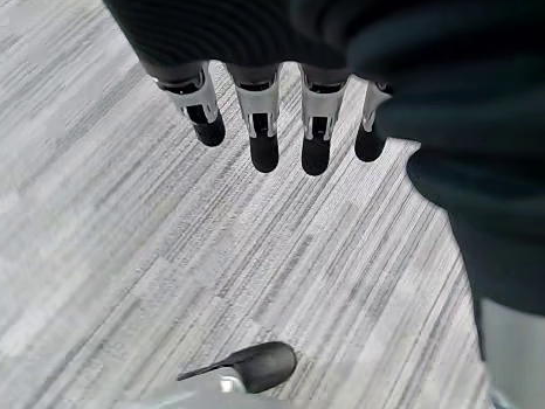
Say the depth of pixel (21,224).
approx. 24.3 in

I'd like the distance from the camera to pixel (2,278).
approx. 23.1 in

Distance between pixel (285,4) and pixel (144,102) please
approx. 27.5 in

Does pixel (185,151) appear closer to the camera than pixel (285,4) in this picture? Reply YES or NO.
NO

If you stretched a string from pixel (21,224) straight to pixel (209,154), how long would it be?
approx. 12.5 in

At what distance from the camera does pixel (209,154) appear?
approx. 26.6 in

